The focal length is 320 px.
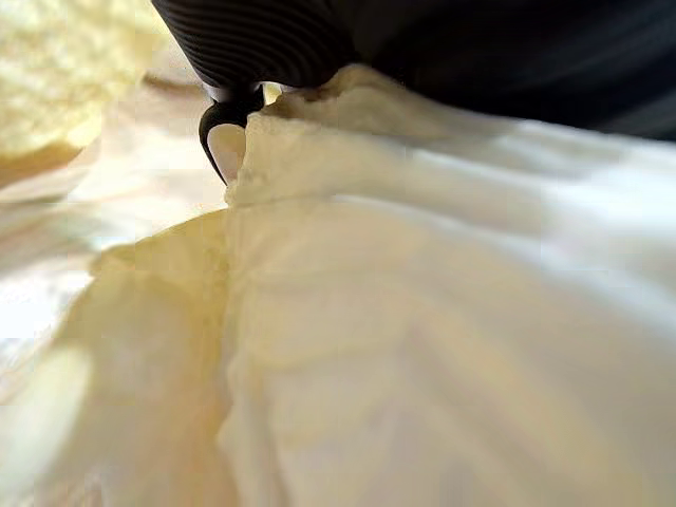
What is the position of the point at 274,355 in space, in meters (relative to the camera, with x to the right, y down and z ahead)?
(-0.019, 0.024, 0.083)

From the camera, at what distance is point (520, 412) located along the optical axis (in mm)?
55

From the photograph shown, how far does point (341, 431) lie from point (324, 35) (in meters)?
0.082

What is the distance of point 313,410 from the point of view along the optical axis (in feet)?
0.234

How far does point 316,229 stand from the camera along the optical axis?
0.078m

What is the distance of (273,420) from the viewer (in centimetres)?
7.7

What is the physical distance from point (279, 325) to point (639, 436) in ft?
0.236

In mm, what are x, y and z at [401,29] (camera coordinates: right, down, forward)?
(9, -40, 54)

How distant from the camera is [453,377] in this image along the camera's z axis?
0.202ft

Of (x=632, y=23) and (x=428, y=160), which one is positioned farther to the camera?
(x=428, y=160)

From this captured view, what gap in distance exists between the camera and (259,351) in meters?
0.087

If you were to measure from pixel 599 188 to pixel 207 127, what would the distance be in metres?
0.106

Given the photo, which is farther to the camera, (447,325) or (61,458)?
(61,458)

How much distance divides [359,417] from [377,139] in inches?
2.35

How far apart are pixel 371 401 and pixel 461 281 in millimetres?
31

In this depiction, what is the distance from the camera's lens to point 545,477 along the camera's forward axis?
1.99 inches

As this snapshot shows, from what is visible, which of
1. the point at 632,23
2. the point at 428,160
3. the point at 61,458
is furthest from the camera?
the point at 61,458

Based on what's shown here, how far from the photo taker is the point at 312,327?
0.252 ft

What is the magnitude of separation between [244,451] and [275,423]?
0.035 ft

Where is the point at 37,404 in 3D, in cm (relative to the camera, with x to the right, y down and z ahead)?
(-11.7, 5.3, 12.0)

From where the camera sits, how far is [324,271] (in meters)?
0.077

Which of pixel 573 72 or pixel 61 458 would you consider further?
pixel 61 458

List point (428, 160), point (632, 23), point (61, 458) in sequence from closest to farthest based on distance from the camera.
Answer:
point (632, 23) → point (428, 160) → point (61, 458)
